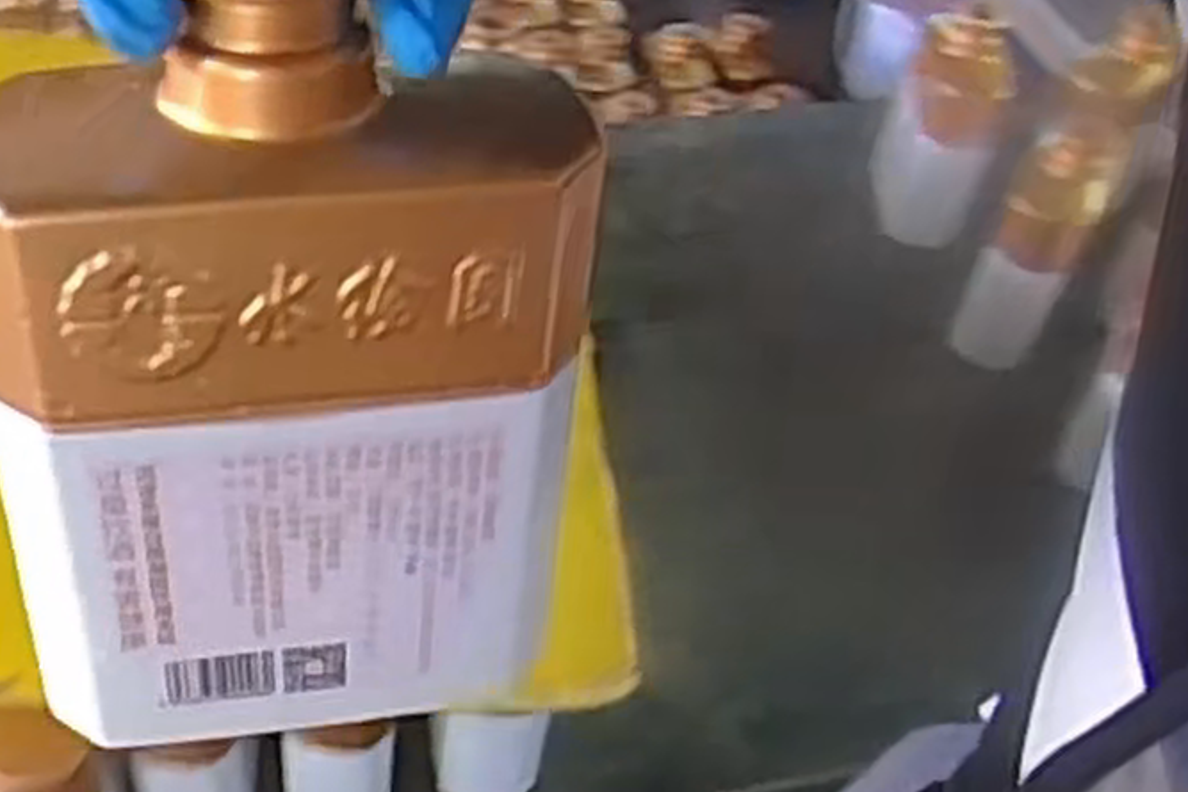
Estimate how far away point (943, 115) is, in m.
1.006
